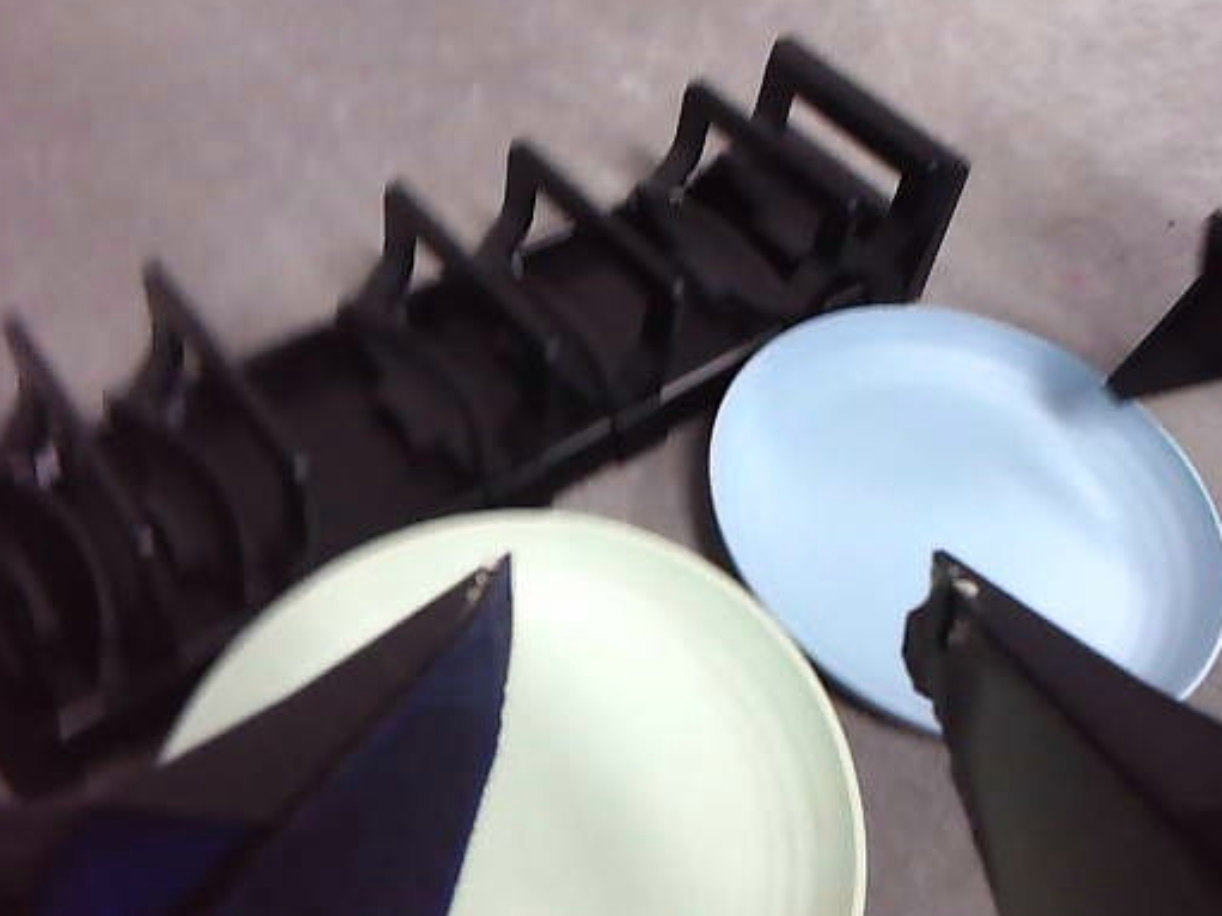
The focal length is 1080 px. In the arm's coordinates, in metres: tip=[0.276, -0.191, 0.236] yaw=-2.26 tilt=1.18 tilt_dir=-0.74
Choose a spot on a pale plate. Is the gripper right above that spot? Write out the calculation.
Pale plate: at (673, 802)
Spot straight below the gripper: below the image
Gap right in the image ≈ 0.012 m
Gap up in the image ≈ 0.080 m
Image right, in the arm's axes = (cos(yaw), sin(yaw)) = (cos(-2.26), sin(-2.26)) = (-0.636, -0.772)
Image up, in the arm's axes = (-sin(yaw), cos(yaw)) = (0.772, -0.636)
Move = gap right × image right + gap up × image up = 0.012 × (-0.636, -0.772) + 0.080 × (0.772, -0.636) = (0.054, -0.060) m
Goal = tip + move = (0.276, -0.191) + (0.054, -0.060) = (0.330, -0.251) m
Distance to move = √(0.054² + (-0.060)²) = 0.081 m
Lined up (within 0.02 m)? 0.081 ≥ 0.02, so no
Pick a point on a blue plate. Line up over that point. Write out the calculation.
Blue plate: at (886, 436)
Spot straight below the gripper: below the image
Gap right in the image ≈ 0.099 m
Gap up in the image ≈ 0.243 m
Image right, in the arm's axes = (cos(yaw), sin(yaw)) = (cos(-2.26), sin(-2.26)) = (-0.636, -0.772)
Image up, in the arm's axes = (-sin(yaw), cos(yaw)) = (0.772, -0.636)
Move = gap right × image right + gap up × image up = 0.099 × (-0.636, -0.772) + 0.243 × (0.772, -0.636) = (0.125, -0.231) m
Goal = tip + move = (0.276, -0.191) + (0.125, -0.231) = (0.401, -0.422) m
Distance to move = √(0.125² + (-0.231)²) = 0.263 m
Lined up to begin with (within 0.02 m)? 0.263 ≥ 0.02, so no
